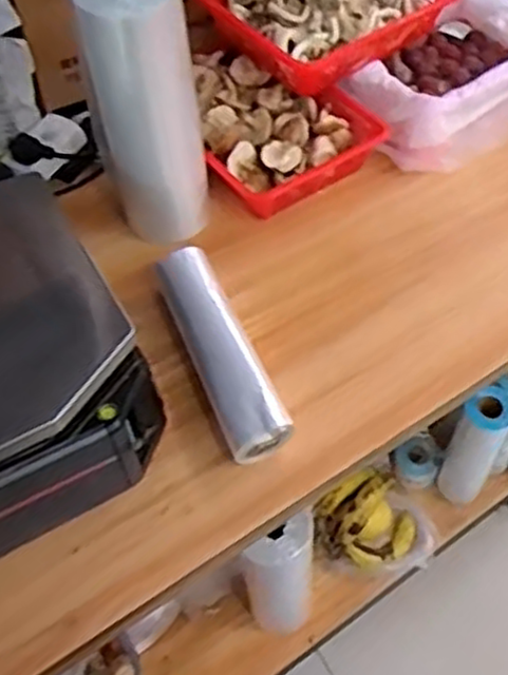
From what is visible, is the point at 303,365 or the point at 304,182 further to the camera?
the point at 304,182

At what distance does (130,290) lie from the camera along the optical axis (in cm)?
89.2

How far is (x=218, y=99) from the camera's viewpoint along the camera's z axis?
0.98 meters

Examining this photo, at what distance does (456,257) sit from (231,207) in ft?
0.98

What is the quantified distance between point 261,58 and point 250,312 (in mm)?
344

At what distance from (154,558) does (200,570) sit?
4.1 cm

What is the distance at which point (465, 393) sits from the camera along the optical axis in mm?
780

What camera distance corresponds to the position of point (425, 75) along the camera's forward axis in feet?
3.48

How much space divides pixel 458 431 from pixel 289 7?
0.74m

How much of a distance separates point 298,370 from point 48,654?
33.8 centimetres

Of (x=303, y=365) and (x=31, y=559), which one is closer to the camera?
(x=31, y=559)

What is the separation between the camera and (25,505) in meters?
0.66

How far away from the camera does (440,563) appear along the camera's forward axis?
1484 millimetres

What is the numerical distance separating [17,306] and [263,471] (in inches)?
13.23

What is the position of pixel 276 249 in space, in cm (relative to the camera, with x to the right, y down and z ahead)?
(3.0, -11.0, 93.1)

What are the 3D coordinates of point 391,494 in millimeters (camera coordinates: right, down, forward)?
(259, 290, 1396)

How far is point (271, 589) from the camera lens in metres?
1.33

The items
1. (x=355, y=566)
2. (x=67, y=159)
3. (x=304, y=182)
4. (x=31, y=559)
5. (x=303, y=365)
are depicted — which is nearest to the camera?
(x=31, y=559)

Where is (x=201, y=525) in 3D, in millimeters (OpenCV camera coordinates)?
(-44, 171, 723)

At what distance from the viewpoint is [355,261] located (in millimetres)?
902

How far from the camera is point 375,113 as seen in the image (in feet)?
3.14

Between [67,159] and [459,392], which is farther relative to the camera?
[67,159]

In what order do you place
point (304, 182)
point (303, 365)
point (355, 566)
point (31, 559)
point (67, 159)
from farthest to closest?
point (355, 566) > point (67, 159) > point (304, 182) > point (303, 365) > point (31, 559)
